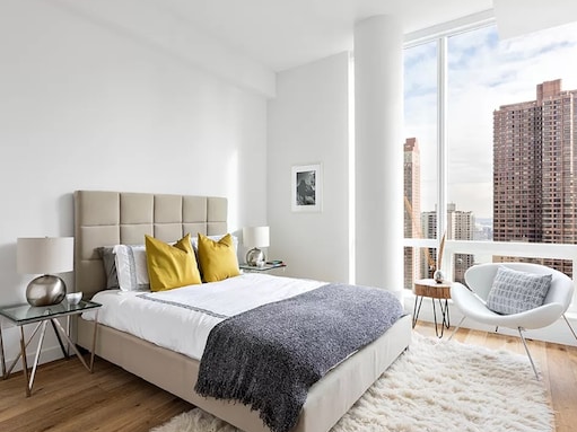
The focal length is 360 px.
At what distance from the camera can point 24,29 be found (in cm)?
273

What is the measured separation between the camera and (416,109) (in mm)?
4194

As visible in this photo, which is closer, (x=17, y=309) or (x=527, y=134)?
(x=17, y=309)

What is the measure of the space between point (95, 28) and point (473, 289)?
13.2ft

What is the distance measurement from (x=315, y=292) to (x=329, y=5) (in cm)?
272

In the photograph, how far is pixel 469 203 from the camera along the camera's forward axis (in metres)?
3.83

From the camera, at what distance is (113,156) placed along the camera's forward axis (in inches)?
129

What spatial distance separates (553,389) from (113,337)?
3023mm

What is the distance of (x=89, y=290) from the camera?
2.99m

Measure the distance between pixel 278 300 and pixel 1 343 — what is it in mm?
1911

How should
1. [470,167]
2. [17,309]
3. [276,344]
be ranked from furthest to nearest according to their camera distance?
[470,167]
[17,309]
[276,344]

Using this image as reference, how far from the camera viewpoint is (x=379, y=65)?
369 centimetres

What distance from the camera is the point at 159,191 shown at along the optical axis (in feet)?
12.0

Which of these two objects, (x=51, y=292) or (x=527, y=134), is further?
(x=527, y=134)

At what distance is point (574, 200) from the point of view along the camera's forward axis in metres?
3.34

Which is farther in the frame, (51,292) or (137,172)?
(137,172)

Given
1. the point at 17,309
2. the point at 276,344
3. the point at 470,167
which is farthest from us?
the point at 470,167

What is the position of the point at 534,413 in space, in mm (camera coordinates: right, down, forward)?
(1405, 1129, 2045)

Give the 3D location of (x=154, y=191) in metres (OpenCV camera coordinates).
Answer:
(-1.33, -0.24, 3.60)

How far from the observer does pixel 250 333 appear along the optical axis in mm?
1826

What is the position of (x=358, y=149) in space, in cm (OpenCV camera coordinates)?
(73, -70, 381)

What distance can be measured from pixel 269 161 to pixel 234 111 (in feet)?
2.75

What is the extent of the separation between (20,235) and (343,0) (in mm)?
3392
